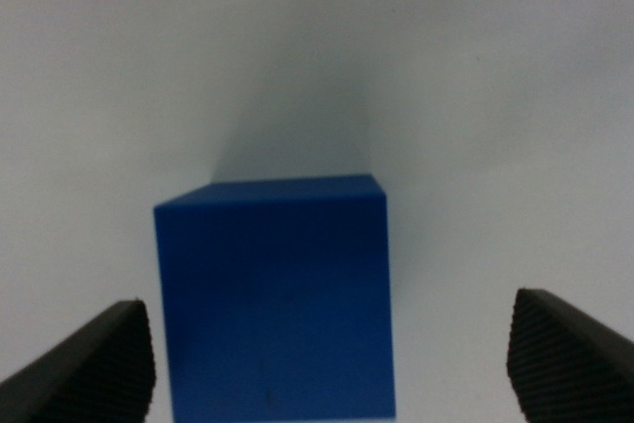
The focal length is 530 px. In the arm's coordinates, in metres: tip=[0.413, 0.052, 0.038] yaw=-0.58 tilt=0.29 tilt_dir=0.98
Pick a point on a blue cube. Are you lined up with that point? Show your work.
Blue cube: pixel (273, 297)
Going straight down, the gripper lands at: (336, 349)
Offset right in the picture ≈ -0.014 m
Offset up in the picture ≈ 0.012 m
Picture right, in the arm's axes = (cos(yaw), sin(yaw)) = (cos(-0.58), sin(-0.58)) = (0.836, -0.548)
Picture up, in the arm's axes = (-sin(yaw), cos(yaw)) = (0.548, 0.836)
Move = offset right × picture right + offset up × picture up = -0.014 × (0.836, -0.548) + 0.012 × (0.548, 0.836) = (-0.005, 0.018) m
Goal = tip + move = (0.413, 0.052) + (-0.005, 0.018) = (0.408, 0.070) m
Distance to move = √((-0.005)² + 0.018²) = 0.019 m
Lined up (within 0.02 m)? 0.019 < 0.02, so yes
